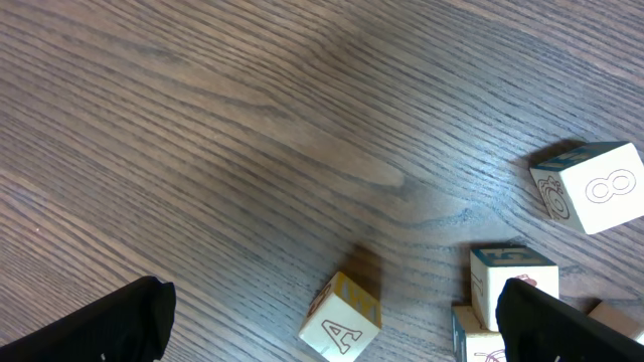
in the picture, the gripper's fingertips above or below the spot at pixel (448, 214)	below
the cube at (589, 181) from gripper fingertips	4.9 inches
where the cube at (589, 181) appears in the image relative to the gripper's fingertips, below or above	above
